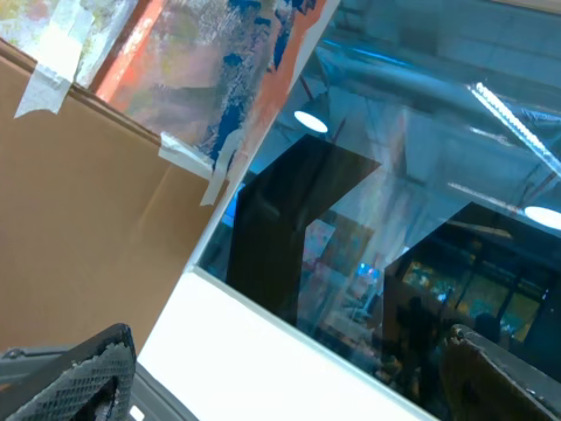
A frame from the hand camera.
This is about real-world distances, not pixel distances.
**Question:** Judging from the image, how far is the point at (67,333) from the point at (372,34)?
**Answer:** approx. 93.1 cm

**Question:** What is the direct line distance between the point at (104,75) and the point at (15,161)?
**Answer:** approx. 17.1 cm

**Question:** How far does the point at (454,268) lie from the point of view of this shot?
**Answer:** approx. 77.6 cm

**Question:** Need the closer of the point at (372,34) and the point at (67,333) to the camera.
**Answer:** the point at (67,333)

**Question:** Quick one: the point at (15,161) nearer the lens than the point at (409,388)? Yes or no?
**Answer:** yes

